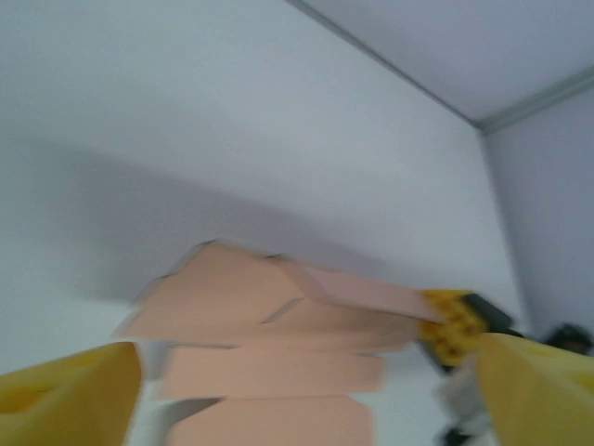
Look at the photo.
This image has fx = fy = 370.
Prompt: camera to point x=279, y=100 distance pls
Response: The z-distance from the camera to point x=279, y=100 is 41.1 centimetres.

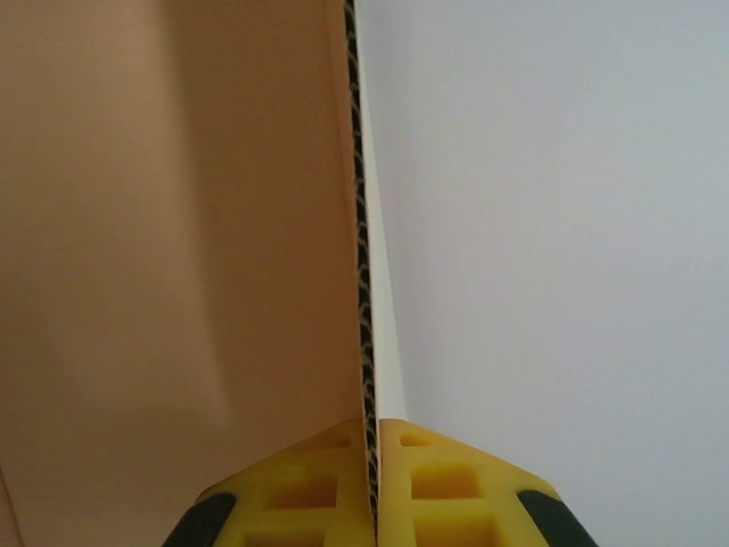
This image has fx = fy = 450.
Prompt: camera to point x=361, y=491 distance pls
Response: The z-distance from the camera to point x=361, y=491 is 6.4 centimetres.

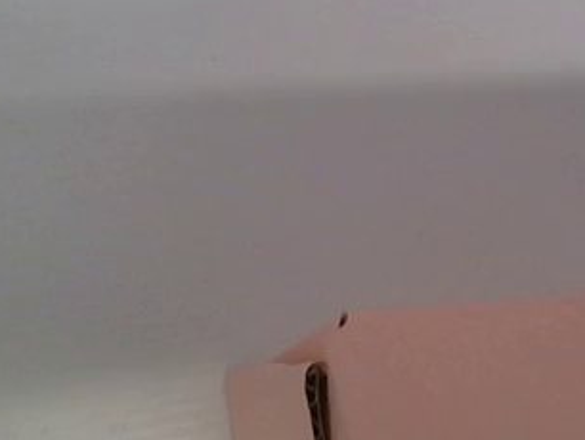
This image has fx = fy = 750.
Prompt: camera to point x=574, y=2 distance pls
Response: The z-distance from the camera to point x=574, y=2 is 22.7 centimetres.

